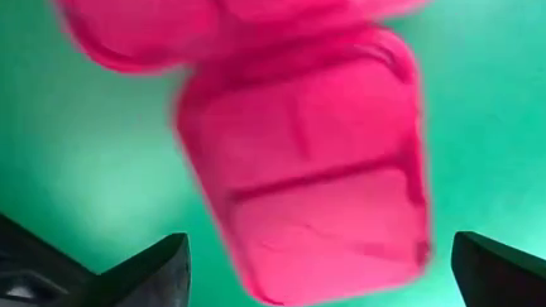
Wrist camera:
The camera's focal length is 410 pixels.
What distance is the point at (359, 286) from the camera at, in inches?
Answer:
4.0 in
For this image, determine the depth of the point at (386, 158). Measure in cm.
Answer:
8.5 cm
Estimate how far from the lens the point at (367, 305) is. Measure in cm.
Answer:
23.0 cm
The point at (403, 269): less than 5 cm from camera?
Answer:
No
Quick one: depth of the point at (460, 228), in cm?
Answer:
20.0 cm
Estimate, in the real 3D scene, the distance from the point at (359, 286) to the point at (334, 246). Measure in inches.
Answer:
0.6 in
